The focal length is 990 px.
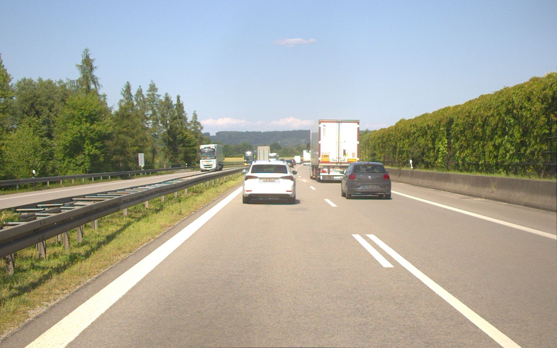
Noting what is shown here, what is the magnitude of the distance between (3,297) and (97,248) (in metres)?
5.62

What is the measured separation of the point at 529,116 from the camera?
133ft

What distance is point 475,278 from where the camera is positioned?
12357mm

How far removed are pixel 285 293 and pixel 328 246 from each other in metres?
5.92

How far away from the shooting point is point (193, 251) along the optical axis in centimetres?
1574

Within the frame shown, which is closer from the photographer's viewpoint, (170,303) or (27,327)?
(27,327)

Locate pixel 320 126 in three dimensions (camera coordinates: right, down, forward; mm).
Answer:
(3344, -3362, 76257)

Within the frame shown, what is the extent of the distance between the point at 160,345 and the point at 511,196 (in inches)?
1173

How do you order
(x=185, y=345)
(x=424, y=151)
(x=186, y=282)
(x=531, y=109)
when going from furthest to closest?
(x=424, y=151), (x=531, y=109), (x=186, y=282), (x=185, y=345)

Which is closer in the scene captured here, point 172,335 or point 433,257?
point 172,335

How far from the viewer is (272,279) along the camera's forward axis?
40.2 feet

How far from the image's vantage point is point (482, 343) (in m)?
8.06

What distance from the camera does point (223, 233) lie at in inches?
760

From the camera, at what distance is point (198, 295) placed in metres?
10.7

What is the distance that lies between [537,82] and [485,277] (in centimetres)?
2841

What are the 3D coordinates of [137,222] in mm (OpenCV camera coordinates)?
(-2919, 1083, 20823)

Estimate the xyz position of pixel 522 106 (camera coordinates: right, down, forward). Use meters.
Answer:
(10.25, -2.65, 41.41)

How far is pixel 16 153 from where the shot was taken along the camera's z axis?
60710mm

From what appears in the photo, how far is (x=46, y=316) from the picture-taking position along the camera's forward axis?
30.2 feet

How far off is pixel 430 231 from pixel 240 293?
32.2ft

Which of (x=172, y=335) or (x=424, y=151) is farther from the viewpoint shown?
(x=424, y=151)

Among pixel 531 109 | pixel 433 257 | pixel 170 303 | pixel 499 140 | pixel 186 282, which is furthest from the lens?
pixel 499 140

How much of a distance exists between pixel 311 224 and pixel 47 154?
53.4 m
